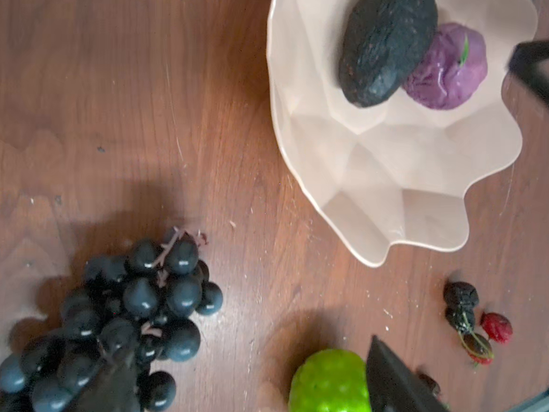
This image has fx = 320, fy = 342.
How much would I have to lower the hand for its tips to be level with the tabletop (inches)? 5.0
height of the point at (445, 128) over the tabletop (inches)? 1.4
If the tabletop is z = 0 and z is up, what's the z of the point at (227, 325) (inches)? 0.0
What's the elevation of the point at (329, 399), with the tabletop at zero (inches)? 1.9
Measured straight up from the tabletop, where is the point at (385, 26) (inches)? 1.8
